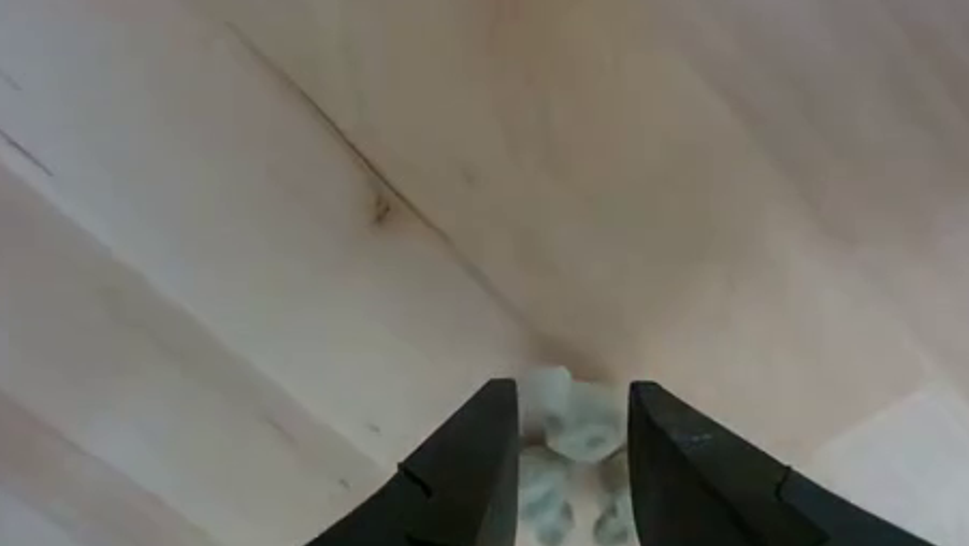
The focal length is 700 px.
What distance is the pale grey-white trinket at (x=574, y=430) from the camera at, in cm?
12.4 centimeters.

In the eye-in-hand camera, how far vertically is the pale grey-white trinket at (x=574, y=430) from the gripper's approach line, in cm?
Down: 0.8 centimeters.

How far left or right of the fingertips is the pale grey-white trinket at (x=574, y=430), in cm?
Left: 0.1 centimeters.

